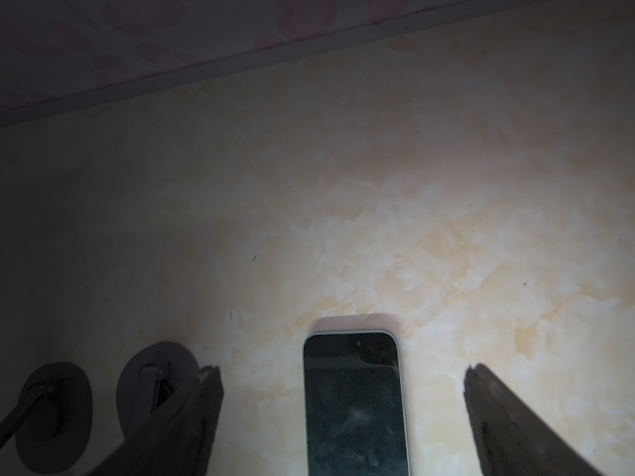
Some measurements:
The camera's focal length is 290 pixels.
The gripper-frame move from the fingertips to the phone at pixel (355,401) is 0.5 inches right, 4.5 inches down and 2.7 inches forward.
